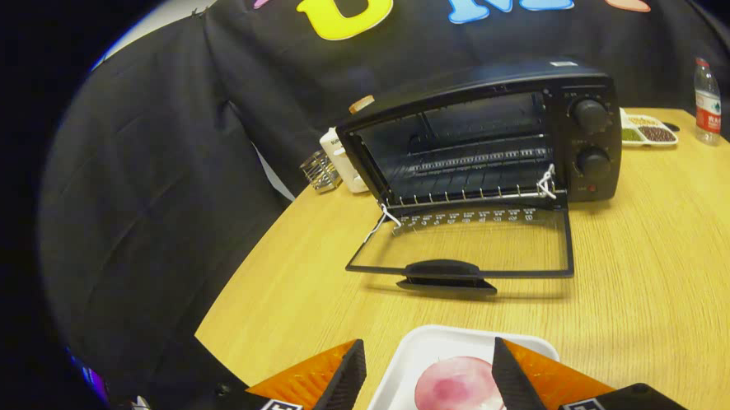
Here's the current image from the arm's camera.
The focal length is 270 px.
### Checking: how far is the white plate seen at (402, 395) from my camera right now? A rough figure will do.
about 18 centimetres

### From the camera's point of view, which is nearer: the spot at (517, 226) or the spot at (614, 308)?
the spot at (614, 308)

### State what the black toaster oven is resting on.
The black toaster oven is on a light wooden table.

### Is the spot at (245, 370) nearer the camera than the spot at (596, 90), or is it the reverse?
the spot at (596, 90)

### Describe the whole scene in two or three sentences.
A black toaster oven with its door open sits on a light wooden table, with a white tray holding a round pink item in front of it. Two orange and black gripper fingers reach in from the bottom edge, and a bottle with a red label and a divided white tray of small foods are toward the right. Dark fabric with colorful letter shapes hangs behind the table.

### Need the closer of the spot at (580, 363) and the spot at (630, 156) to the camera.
the spot at (580, 363)

